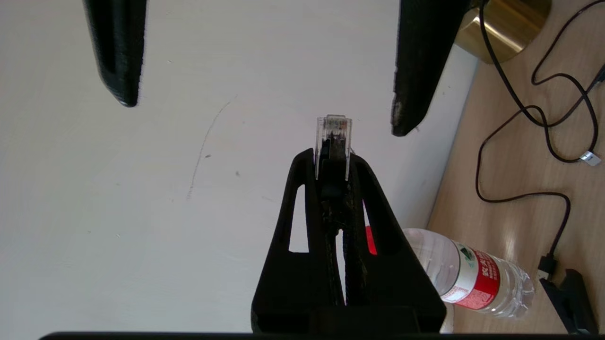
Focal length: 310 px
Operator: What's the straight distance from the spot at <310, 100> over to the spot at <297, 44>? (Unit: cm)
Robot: 8.6 cm.
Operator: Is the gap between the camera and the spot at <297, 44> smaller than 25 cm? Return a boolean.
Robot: False
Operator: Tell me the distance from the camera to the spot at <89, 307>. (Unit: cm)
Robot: 37.0 cm.
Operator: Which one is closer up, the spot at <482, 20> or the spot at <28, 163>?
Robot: The spot at <28, 163>.
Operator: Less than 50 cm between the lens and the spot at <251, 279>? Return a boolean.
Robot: True
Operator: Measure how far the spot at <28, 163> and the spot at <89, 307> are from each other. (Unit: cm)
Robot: 18.6 cm.
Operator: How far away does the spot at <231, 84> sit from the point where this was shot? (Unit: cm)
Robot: 42.9 cm.
